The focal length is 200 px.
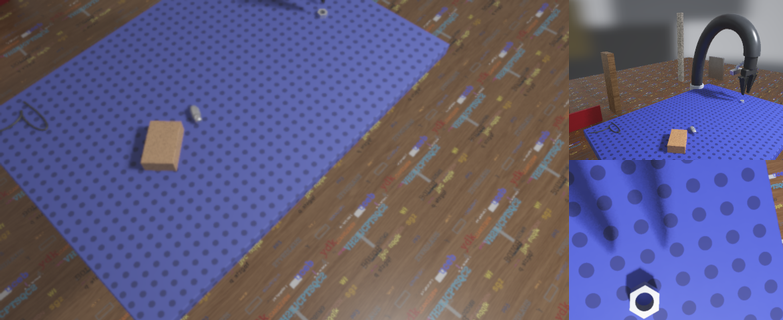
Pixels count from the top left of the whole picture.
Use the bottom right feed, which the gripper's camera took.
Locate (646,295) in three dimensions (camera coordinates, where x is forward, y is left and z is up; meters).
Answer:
(0.145, 0.022, -0.040)

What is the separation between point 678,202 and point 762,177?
0.069 meters

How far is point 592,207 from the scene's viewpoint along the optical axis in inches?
5.21

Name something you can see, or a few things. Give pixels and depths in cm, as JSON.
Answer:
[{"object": "nut", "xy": [647, 308], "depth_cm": 14.0}]

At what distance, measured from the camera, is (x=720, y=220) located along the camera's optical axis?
0.152m

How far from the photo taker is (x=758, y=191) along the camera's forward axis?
0.156 meters

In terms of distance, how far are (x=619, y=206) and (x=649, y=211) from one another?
2.2 centimetres

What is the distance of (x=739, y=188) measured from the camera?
0.153m

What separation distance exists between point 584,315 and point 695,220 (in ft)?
0.341

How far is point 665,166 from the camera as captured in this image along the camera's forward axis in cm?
14.0

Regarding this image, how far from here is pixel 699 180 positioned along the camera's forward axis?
146 mm

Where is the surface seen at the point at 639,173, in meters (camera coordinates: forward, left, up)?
(0.137, 0.026, 0.048)

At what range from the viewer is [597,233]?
0.441ft

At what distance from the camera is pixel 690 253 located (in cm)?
14.9
